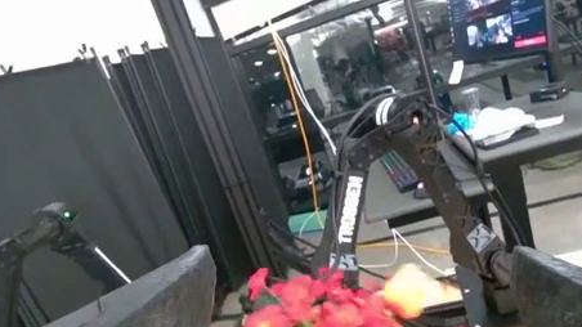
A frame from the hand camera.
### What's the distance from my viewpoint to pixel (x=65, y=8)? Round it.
Depth: 2.4 m.

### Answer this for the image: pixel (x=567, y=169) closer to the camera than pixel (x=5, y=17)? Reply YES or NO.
NO

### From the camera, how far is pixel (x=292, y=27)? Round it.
Around 3.4 m.

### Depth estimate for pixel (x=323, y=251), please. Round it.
Depth: 0.6 m.

